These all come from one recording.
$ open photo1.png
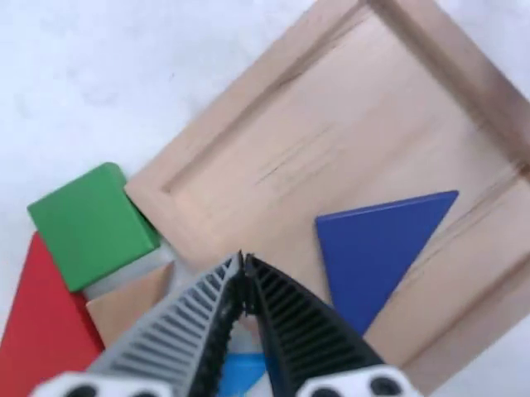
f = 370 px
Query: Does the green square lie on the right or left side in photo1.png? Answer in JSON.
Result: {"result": "left"}
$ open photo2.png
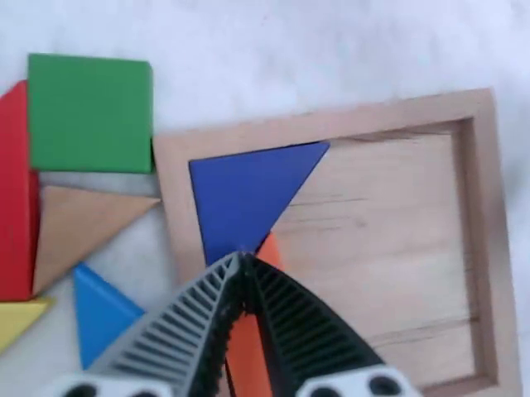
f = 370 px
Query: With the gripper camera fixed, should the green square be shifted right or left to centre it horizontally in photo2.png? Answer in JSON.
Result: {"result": "right"}
